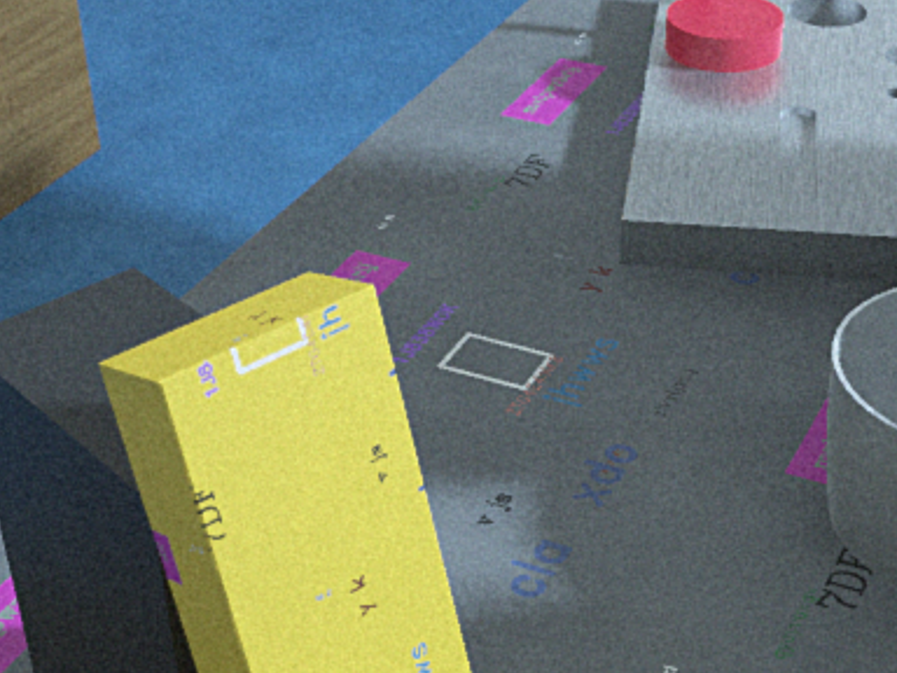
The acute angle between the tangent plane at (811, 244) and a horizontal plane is 89 deg.
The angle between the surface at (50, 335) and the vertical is 90 deg.
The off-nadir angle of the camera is 57 deg.
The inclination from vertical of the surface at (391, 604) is 17 deg.
